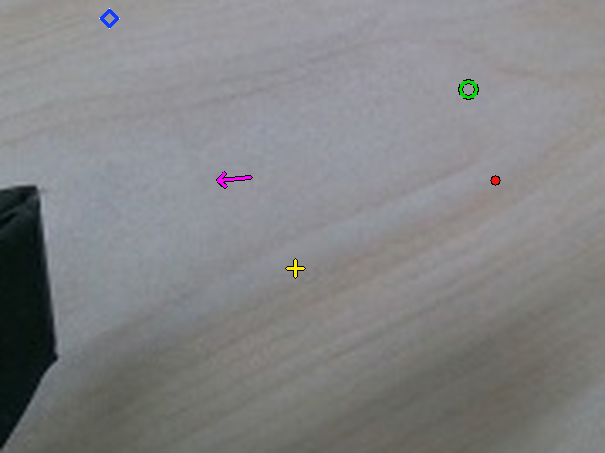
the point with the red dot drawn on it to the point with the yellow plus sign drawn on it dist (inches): 1.5
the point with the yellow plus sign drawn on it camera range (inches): 4.8
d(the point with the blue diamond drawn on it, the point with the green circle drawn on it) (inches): 2.7
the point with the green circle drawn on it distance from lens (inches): 5.3
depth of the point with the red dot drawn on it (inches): 5.1
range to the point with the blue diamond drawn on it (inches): 5.3
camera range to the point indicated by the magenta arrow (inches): 5.0
